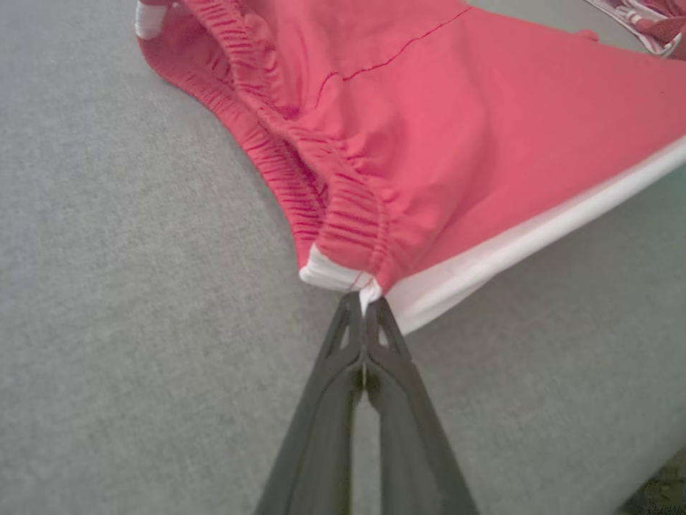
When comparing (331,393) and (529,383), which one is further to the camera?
(529,383)

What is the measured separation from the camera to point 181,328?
0.430 ft

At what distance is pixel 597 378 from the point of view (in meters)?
0.15

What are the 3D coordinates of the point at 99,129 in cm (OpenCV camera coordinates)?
(-11.7, -6.2, 17.3)

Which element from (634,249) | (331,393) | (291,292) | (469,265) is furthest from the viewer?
(634,249)

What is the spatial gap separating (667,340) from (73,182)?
0.970 feet

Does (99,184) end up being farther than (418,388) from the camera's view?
Yes

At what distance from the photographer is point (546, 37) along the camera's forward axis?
23.9 centimetres

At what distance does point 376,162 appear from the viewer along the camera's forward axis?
0.16m

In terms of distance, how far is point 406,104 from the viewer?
0.19 m

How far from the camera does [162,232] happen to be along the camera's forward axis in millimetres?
148

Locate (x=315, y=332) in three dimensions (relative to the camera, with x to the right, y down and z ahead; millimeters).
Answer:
(-11, 30, 137)

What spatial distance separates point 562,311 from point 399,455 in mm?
137

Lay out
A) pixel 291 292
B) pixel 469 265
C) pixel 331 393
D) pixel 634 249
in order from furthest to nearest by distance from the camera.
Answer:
pixel 634 249, pixel 291 292, pixel 469 265, pixel 331 393

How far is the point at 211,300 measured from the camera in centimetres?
13.7

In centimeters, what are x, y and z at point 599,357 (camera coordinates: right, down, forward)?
(12.1, 4.7, 15.4)

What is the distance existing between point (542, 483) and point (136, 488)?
0.15m

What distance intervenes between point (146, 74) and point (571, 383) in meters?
0.27

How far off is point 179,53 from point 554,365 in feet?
0.80

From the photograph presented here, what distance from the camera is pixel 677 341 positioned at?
0.17 metres

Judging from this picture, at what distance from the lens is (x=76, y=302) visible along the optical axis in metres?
0.13

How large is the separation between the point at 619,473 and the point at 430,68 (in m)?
0.23

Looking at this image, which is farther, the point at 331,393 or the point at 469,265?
the point at 469,265
